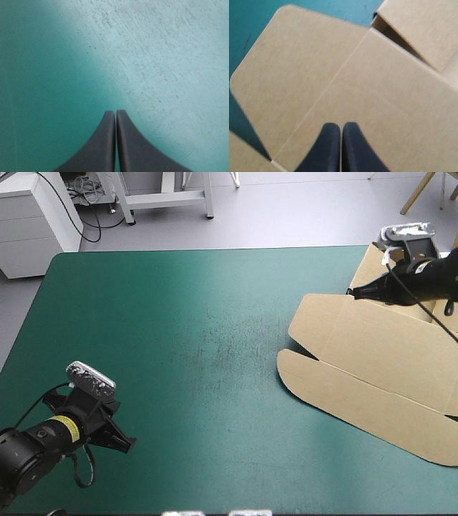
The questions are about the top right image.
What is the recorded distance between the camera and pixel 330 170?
8.7cm

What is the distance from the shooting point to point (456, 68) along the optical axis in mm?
399

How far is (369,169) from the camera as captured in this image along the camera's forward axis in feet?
0.284

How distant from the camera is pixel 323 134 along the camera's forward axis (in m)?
0.108

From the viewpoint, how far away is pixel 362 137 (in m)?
0.105

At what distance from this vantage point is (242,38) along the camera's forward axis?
1.358 feet

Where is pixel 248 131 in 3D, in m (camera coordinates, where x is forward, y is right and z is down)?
(0.385, -0.118, 0.056)

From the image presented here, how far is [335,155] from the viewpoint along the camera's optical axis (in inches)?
3.76

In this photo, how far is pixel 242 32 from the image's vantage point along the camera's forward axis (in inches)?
16.38

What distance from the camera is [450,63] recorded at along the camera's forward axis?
0.400 metres
